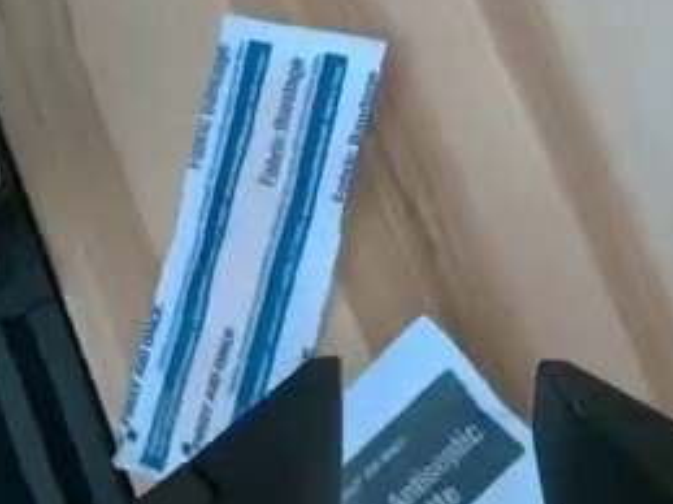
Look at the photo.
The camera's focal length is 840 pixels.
**distance from camera to pixel (427,11)? Answer in centimetres.**
15.3 cm

**Tell me how far into the scene pixel (393,372) sits, measured from the camera. Answer in centimetres.**
15.2 cm

**Pixel (250,297) is how far from the camera? Answer in centimetres.**
15.8 cm

**what depth is pixel (666,310) at
Answer in centimetres.**
14.2 cm

**How far off is pixel (414,185) from whoever took this picture? Answer in centimetres.**
15.3 cm

